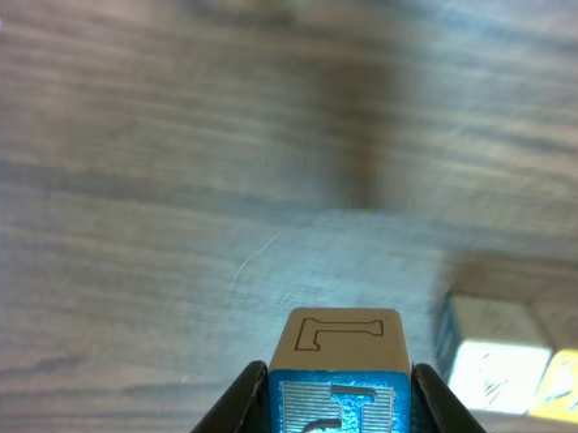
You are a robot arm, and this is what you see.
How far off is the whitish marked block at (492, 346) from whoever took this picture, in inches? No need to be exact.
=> 6
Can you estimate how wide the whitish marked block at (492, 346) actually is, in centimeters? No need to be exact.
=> 4
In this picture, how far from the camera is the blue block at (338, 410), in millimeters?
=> 84
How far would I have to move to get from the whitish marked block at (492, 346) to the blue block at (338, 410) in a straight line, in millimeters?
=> 76
